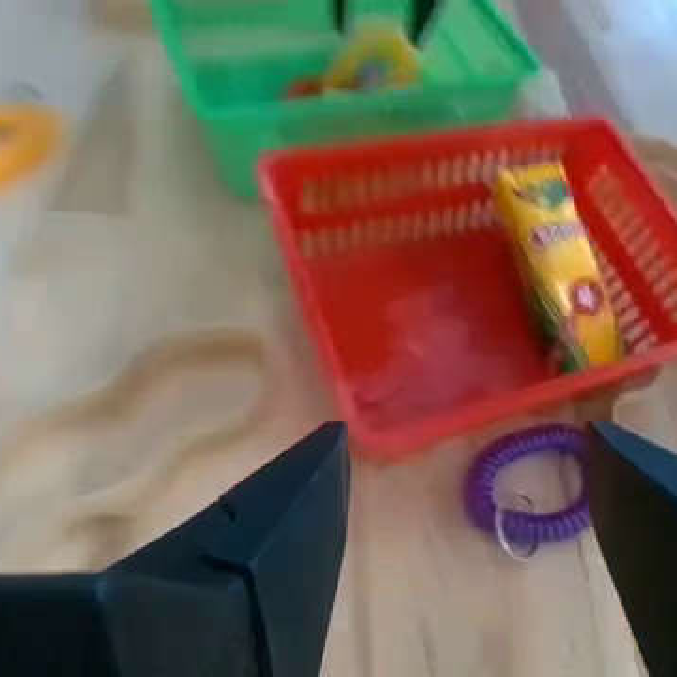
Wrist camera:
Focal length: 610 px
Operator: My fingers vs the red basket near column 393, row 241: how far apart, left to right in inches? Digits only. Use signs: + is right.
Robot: -0.9
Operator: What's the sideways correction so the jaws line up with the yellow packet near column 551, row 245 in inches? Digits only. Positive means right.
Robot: 1.6
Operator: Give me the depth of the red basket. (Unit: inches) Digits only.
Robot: 10.4
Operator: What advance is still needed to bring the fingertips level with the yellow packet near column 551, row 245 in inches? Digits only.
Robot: 5.7
